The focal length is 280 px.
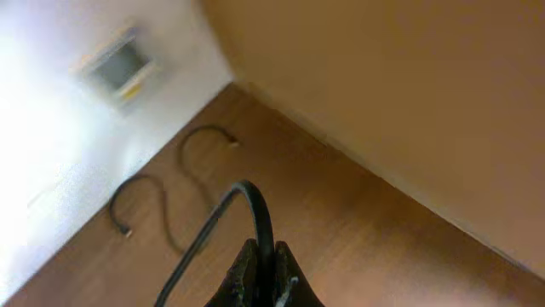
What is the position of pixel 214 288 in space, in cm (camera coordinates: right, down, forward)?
(-9.9, 24.2, 48.9)

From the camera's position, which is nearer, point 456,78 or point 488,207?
point 456,78

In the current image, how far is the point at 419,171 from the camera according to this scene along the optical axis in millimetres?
428

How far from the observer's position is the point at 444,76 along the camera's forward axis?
0.901ft

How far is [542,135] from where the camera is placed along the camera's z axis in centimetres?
25.0

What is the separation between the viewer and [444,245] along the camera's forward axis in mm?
446

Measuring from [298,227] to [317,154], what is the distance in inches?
5.93

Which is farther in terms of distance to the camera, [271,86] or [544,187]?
[271,86]

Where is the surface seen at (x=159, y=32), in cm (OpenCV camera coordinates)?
(-19.3, -20.9, 48.1)

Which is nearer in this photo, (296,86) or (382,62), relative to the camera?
(382,62)

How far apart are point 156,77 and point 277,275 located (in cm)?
53.6

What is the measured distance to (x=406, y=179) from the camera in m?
0.470

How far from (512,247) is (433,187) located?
0.133 m

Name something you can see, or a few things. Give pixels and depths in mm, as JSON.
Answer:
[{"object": "white wall", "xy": [51, 128], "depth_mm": 441}, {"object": "wall plate", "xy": [119, 67], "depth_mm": 458}]

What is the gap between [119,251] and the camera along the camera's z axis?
55.9cm

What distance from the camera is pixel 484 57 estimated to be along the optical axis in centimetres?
23.4

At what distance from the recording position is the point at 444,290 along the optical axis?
41.9 centimetres

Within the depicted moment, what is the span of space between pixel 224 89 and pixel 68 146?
13.81 inches
